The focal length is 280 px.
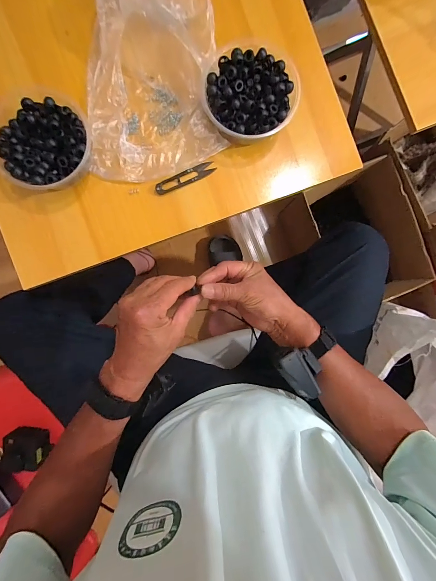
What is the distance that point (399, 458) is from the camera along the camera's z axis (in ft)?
1.044

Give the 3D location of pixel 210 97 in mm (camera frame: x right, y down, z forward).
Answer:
(-11, -291, 421)

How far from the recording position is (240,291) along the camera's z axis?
1.168 feet

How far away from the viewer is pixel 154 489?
0.269 meters

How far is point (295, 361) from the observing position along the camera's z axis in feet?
1.117

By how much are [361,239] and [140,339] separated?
1.461 feet

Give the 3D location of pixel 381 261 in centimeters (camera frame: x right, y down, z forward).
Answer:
(31.2, -5.5, 53.2)

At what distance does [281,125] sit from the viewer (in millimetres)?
417

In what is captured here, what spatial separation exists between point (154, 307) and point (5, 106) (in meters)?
0.386

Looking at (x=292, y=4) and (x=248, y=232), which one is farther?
(x=248, y=232)

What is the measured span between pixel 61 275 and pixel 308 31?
22.27 inches

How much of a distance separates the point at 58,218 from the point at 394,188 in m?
0.815

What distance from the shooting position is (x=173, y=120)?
0.454 metres

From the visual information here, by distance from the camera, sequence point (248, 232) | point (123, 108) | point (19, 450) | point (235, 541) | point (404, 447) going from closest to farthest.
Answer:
point (235, 541) → point (404, 447) → point (123, 108) → point (19, 450) → point (248, 232)

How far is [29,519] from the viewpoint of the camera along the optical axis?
287 mm

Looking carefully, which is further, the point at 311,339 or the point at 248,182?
the point at 248,182

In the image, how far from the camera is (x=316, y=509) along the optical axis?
215 mm

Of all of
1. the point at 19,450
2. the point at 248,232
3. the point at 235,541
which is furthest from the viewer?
the point at 248,232

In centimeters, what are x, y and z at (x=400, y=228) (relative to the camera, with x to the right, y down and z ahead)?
(51.3, -17.5, 78.5)

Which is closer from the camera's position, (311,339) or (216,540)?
(216,540)

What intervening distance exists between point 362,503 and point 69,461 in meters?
0.288

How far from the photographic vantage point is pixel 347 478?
0.241m

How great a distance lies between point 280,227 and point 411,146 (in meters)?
0.452
